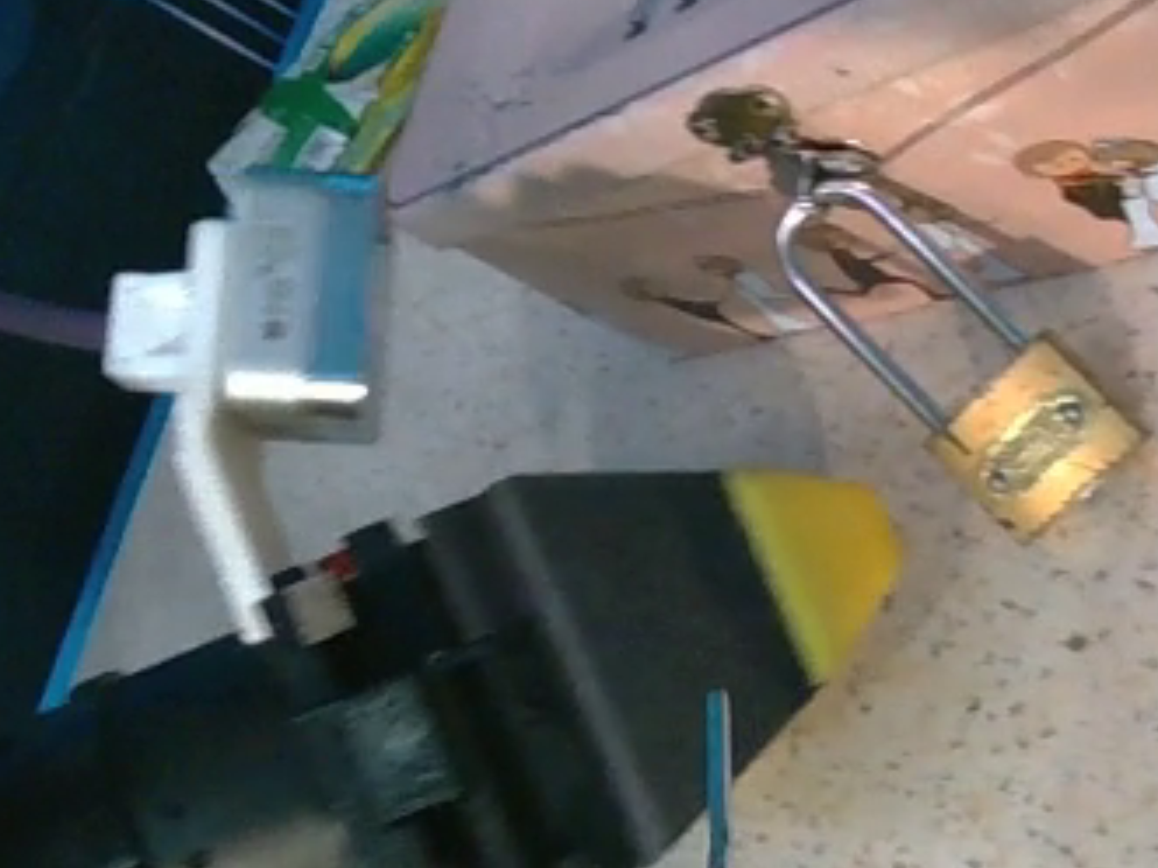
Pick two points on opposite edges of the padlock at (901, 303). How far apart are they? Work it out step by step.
True span ≈ 7.2 cm
Edge pixels: (797, 199), (1089, 491)
Span in the image = √((1089 - 797)² + (491 - 199)²) = 413 px
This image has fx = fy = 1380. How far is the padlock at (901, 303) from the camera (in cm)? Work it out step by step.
Distance from the camera = focal length · true span / span in the image = 1380 · 7.2 / 413 = 24.1 cm
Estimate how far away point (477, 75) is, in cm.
30.4
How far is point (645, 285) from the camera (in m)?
0.314
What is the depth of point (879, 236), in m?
0.266
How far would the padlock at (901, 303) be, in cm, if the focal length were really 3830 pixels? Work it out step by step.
Distance from the camera = focal length · true span / span in the image = 3830 · 7.2 / 413 = 66.8 cm
